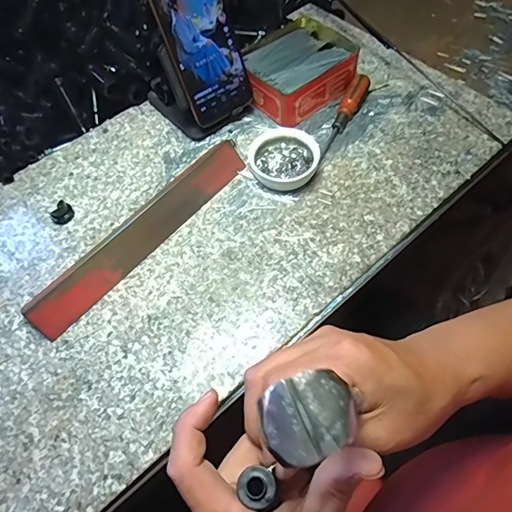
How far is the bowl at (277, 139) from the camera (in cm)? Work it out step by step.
Endpoints: (247, 157), (320, 157)
True size ≈ 7.7 cm
Size in the image = 320 - 247 = 73 px
Focal length ≈ 430 px
Depth = focal length · true size / size in the image = 430 · 7.7 / 73 = 45.4 cm
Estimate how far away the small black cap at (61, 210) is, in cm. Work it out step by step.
Endpoints: (69, 204), (55, 223)
True size ≈ 2.5 cm
Size in the image = √((69 - 55)² + (223 - 204)²) = 24 px
Depth = focal length · true size / size in the image = 430 · 2.5 / 24 = 44.8 cm
